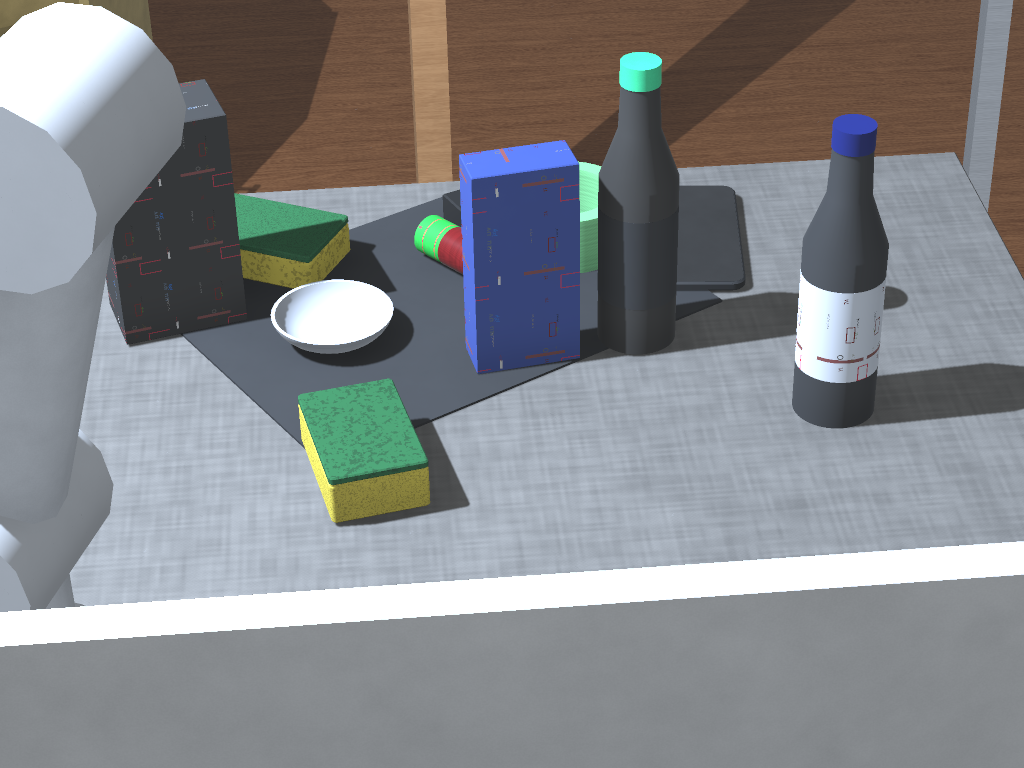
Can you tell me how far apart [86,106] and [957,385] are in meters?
0.789

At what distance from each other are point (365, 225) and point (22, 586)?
2.258 feet

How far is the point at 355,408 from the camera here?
5.014 feet

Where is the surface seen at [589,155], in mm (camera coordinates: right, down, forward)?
(133, -391, 3705)

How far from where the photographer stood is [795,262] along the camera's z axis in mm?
1761

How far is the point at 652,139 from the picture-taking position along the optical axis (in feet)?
5.131

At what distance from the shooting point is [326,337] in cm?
167.0

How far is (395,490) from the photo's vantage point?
148.0 cm

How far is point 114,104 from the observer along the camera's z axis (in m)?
1.067

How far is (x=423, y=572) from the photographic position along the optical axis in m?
1.441

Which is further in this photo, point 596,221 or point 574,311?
point 596,221

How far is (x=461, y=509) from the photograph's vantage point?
1497mm

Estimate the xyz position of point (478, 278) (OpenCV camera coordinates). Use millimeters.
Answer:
(-24, -77, 1584)

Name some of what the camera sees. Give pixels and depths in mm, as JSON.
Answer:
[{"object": "box", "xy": [181, 236], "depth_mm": 1640}, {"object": "sponge", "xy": [364, 450], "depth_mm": 1486}]

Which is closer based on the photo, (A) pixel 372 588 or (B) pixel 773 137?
(A) pixel 372 588

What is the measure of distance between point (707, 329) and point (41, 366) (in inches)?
26.56

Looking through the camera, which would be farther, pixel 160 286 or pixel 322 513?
pixel 160 286

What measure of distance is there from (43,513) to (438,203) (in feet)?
2.301
